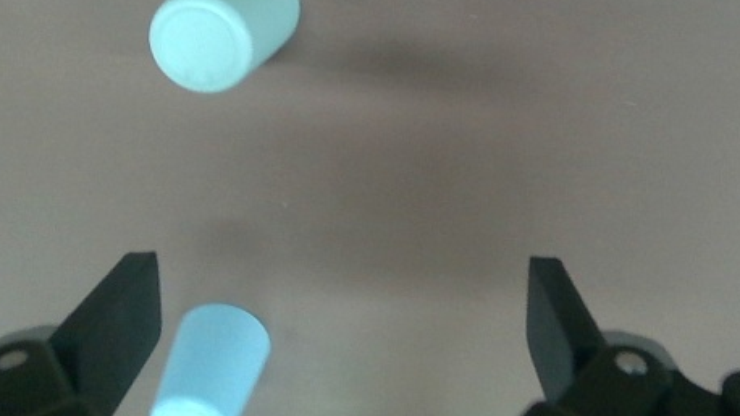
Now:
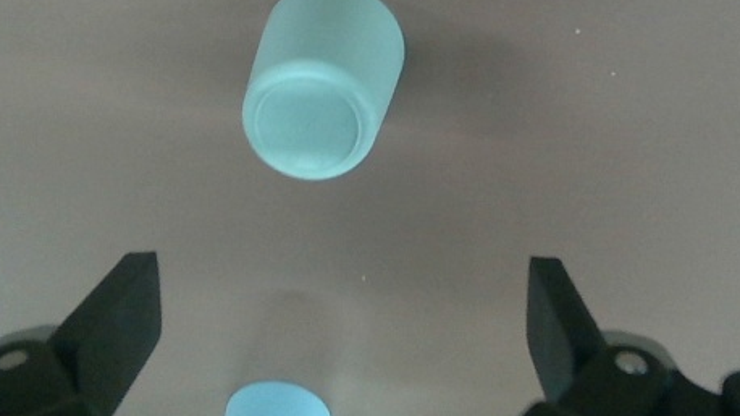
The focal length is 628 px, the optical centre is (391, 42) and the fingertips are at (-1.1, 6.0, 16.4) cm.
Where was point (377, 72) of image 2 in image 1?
[263, 11]
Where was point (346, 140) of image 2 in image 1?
[228, 57]
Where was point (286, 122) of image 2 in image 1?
[182, 43]
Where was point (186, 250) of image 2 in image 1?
[140, 189]
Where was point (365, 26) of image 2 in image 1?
out of view
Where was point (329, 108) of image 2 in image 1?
[216, 32]
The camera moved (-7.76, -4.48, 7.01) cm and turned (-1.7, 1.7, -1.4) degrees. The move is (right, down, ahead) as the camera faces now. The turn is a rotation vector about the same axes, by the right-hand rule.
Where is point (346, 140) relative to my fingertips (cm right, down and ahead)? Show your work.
Same point in image 1: (228, 57)
Lens distortion: small
Corrected for the turn = (228, 57) rotated by (1.7, -1.7, 1.4) degrees = (208, 34)
Disparity in x = 208 − 346 = -138 px
Pixels from centre = 208 − 391 = -183 px
Depth = (focal length × move right − pixels from centre × move ahead) / disparity = (628 × (-7.76) − (-183) × 7.01) / (-138) = (-4873.28 − (-1282.83)) / (-138) = -3590.45 / (-138) = 26.0 cm
Right of the camera = (x − centre x) × depth / focal length = (346 − 391) × 26.0 / 628 = -1.9 cm
Down from the camera = (y − centre y) × depth / focal length = (140 − 42) × 26.0 / 628 = 4.1 cm
Offset = (right, down, depth) − fingertips = (-1.9, 4.1, 26.0) − (-1.1, 6.0, 16.4) = (-0.8, -1.9, 9.6) cm
Between the fingers? no
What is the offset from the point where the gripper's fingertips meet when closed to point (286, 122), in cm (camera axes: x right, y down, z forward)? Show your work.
Same point in image 1: (182, 43)
Lens distortion: small
Corrected for the turn = (182, 43) rotated by (1.7, -1.7, 1.4) degrees = (161, 19)
Disparity in x = 161 − 286 = -125 px
Pixels from centre = 161 − 391 = -230 px
Depth = (focal length × move right − pixels from centre × move ahead) / disparity = (628 × (-7.76) − (-230) × 7.01) / (-125) = (-4873.28 − (-1612.3)) / (-125) = -3260.98 / (-125) = 26.1 cm
Right of the camera = (x − centre x) × depth / focal length = (286 − 391) × 26.1 / 628 = -4.4 cm
Down from the camera = (y − centre y) × depth / focal length = (122 − 42) × 26.1 / 628 = 3.3 cm
Offset = (right, down, depth) − fingertips = (-4.4, 3.3, 26.1) − (-1.1, 6.0, 16.4) = (-3.3, -2.7, 9.7) cm
Between the fingers? no
